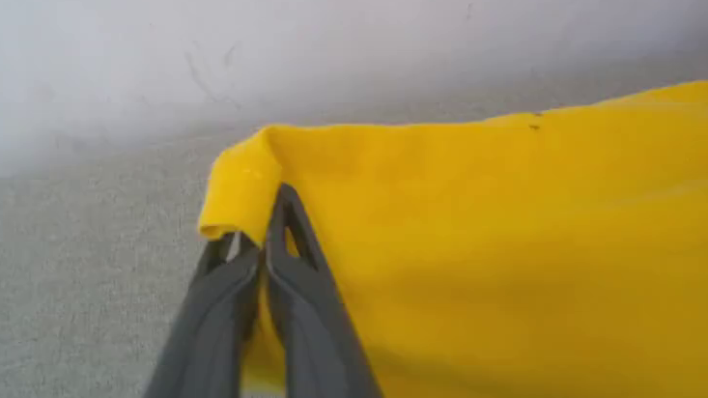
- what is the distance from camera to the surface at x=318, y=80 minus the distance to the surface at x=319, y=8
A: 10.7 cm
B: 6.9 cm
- B
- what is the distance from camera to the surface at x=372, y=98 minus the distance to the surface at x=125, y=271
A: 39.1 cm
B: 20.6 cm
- B
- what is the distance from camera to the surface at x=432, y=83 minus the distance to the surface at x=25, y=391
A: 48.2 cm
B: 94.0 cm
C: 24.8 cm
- C
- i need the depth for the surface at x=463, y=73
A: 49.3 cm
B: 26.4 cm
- A
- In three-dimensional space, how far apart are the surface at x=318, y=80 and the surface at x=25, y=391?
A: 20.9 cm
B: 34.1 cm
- B
